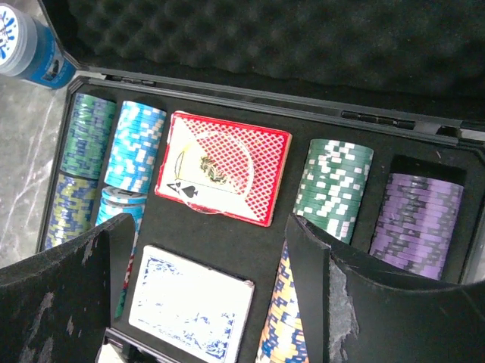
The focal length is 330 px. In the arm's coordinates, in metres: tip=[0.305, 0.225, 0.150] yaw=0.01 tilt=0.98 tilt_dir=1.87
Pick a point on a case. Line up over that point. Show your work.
Case: pixel (383, 75)
Spot straight below the gripper: (261, 213)
Error right in the image ≈ 0.077 m
Error up in the image ≈ 0.086 m
Image right, in the arm's axes = (cos(yaw), sin(yaw)) = (cos(0.01), sin(0.01)) = (1.000, 0.010)
Image up, in the arm's axes = (-sin(yaw), cos(yaw)) = (-0.010, 1.000)
Move = error right * image right + error up * image up = 0.077 * (1.000, 0.010) + 0.086 * (-0.010, 1.000) = (0.076, 0.087) m
New position = tip + move = (0.305, 0.225) + (0.076, 0.087) = (0.381, 0.312) m
Length of the move = sqrt(0.076^2 + 0.087^2) = 0.116 m
Already lined up (within 0.02 m)? 0.116 >= 0.02, so no
